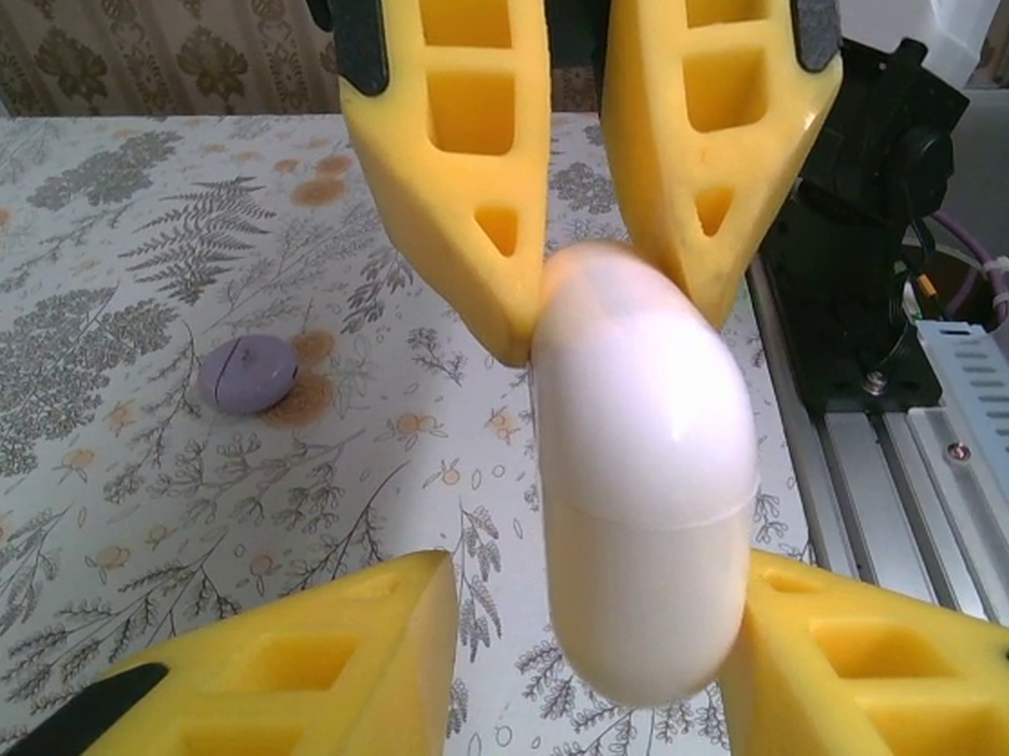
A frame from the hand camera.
the charging case at (637,467) is the destination; in depth from the camera, the flat round purple disc goes closer
In this picture, the charging case at (637,467) is positioned, with respect to the flat round purple disc, to the right.
